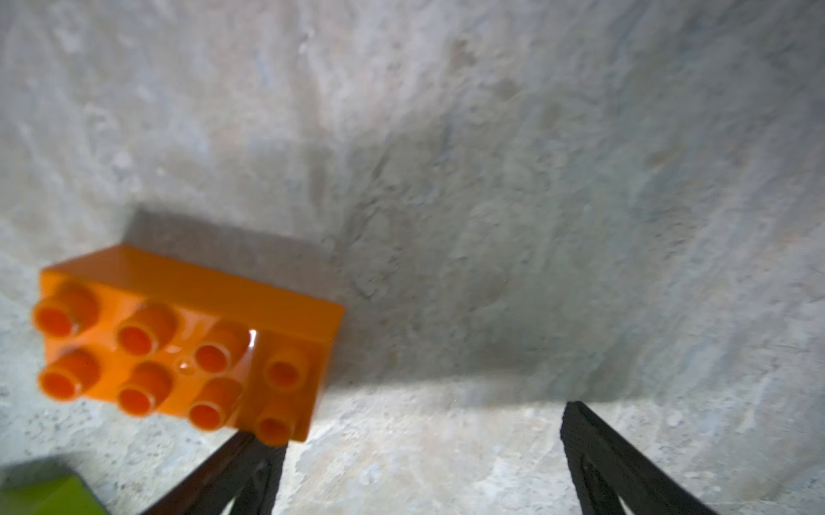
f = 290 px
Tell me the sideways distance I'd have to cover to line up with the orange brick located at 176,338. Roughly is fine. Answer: My estimate is 6 cm left.
